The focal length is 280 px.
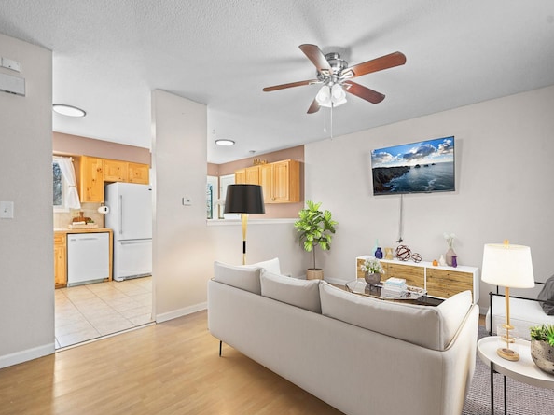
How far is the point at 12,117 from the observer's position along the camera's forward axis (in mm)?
2357

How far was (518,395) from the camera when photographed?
1935mm

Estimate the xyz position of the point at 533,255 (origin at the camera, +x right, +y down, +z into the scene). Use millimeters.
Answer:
(2977, 550, 3230)

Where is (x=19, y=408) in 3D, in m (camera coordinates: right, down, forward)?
(-1.66, 1.29, 1.82)

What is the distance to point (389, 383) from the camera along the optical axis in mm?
1373

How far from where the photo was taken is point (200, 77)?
3.00 meters

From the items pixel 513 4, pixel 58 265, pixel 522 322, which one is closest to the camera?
pixel 513 4

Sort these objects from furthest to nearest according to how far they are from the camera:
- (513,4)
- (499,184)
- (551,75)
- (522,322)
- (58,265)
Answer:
(58,265)
(499,184)
(551,75)
(522,322)
(513,4)

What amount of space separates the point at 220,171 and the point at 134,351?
5.81m

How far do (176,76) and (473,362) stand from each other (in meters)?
3.48

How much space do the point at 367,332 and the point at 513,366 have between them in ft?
2.47

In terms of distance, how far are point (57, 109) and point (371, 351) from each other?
458 centimetres

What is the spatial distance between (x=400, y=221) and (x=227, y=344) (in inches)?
124

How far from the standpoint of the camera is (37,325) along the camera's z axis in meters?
2.45

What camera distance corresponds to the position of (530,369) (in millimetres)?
1397

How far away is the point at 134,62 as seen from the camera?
2.70 metres

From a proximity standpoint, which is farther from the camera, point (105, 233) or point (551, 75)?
point (105, 233)

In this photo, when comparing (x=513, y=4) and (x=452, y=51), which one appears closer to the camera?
(x=513, y=4)

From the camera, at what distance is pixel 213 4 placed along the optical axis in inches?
76.6

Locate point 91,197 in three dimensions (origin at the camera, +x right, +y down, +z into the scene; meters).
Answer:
(-3.46, -0.19, 5.29)

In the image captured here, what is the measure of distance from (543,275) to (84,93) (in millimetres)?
5756

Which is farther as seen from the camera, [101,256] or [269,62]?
[101,256]

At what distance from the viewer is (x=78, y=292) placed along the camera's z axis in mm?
4458
